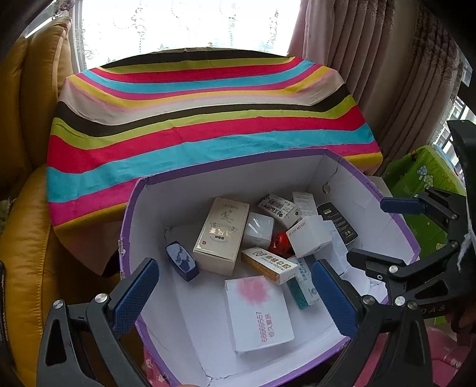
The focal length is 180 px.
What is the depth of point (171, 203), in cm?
22.3
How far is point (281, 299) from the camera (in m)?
0.172
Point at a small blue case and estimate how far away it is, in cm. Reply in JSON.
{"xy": [181, 260], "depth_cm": 20.6}
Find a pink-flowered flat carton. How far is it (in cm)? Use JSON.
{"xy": [257, 310], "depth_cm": 16.4}
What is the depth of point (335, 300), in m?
0.071
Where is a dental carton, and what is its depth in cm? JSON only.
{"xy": [268, 265], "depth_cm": 18.8}
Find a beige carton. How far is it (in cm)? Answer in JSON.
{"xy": [222, 235], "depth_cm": 20.7}
